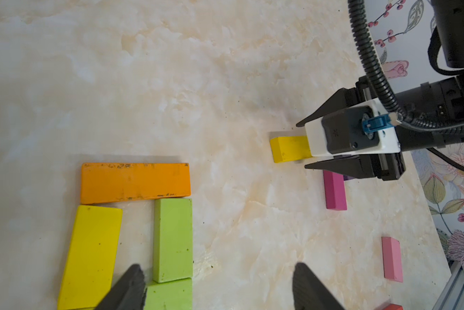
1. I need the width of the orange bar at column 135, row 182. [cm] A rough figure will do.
Around 3 centimetres.
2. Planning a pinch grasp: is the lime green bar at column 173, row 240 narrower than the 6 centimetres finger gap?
Yes.
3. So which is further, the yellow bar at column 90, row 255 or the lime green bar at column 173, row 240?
The lime green bar.
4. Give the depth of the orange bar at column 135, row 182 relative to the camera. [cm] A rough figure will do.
Around 19 centimetres.
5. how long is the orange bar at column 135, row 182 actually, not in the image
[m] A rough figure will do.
Around 0.09 metres.
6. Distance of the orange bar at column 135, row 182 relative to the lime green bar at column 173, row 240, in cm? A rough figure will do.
Around 5 centimetres.
